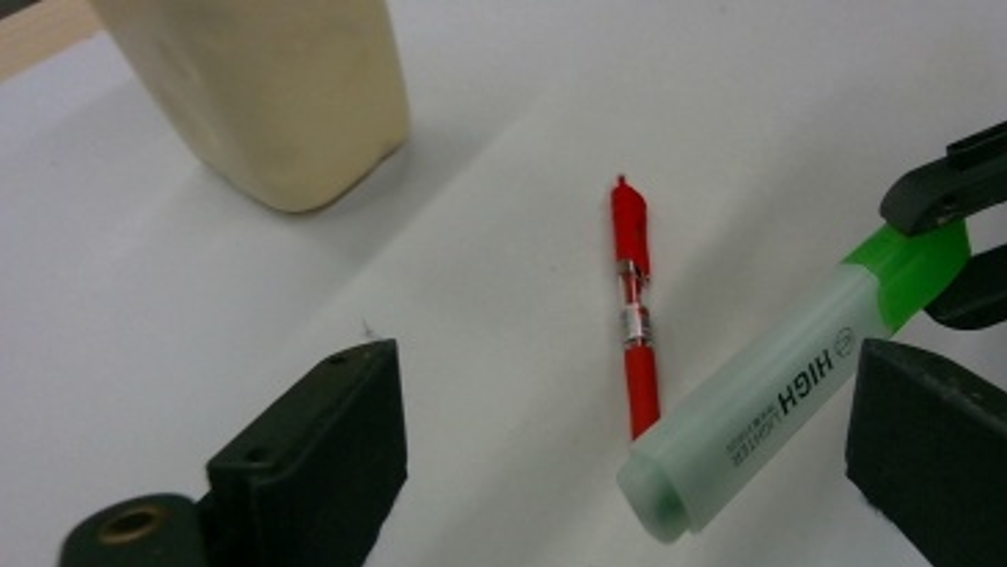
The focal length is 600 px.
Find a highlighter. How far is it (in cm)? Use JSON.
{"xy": [716, 439], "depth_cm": 12.7}
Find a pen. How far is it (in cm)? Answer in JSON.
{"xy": [625, 199], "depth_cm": 27.1}
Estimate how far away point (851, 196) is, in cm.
29.4
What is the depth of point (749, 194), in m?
0.29
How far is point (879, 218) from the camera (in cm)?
28.7
